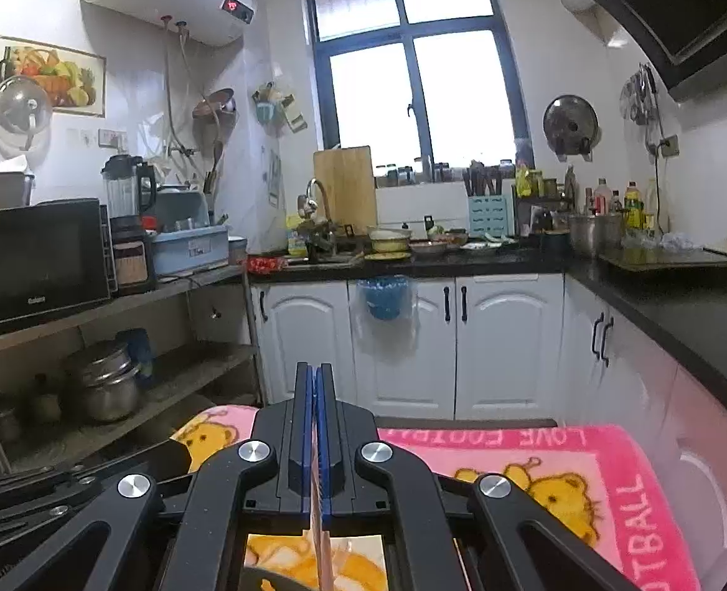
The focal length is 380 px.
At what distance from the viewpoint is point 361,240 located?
186.5 cm

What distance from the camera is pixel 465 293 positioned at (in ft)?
4.405

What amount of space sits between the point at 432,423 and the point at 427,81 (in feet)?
5.551

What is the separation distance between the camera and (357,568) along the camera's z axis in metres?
0.345

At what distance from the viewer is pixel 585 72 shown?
57.11 inches

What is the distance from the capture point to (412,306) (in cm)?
139.8

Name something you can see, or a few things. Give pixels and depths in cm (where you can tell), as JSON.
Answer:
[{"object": "pink bear blanket", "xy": [597, 496], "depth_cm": 39.1}, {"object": "microwave", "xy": [30, 259], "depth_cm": 62.2}, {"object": "thin pinkish stick-like utensil", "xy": [326, 570]}, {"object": "black counter", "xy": [690, 309]}]

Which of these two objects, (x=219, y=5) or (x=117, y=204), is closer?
(x=117, y=204)

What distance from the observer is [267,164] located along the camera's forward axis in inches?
74.32

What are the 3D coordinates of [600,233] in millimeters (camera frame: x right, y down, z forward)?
(855, -206, 1165)

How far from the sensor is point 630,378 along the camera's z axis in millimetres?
663

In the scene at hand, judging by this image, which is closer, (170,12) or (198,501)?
(198,501)

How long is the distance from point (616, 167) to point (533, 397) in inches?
45.63

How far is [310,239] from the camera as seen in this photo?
1599 millimetres

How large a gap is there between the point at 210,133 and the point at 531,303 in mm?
1650

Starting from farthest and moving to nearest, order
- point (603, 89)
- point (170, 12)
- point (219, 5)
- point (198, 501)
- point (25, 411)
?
point (603, 89) → point (219, 5) → point (170, 12) → point (25, 411) → point (198, 501)

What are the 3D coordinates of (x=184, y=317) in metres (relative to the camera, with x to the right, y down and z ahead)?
(-0.835, 0.111, 1.656)

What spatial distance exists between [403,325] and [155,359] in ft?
3.359
